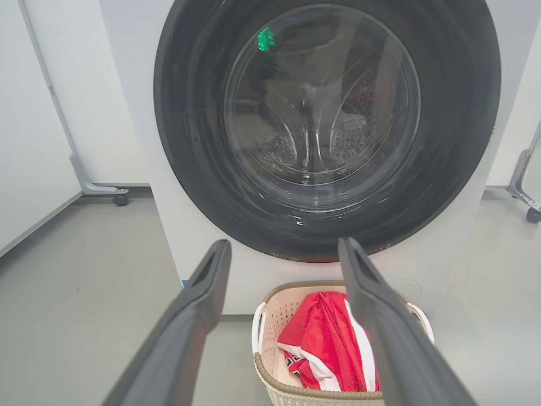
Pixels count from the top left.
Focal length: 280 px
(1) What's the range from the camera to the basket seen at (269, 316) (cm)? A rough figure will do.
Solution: 51 centimeters
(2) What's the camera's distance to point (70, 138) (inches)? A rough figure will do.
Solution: 42 inches
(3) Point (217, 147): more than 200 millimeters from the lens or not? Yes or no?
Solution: yes
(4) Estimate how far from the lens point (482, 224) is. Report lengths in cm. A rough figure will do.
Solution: 109 centimeters
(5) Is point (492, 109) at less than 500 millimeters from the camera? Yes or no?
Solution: yes
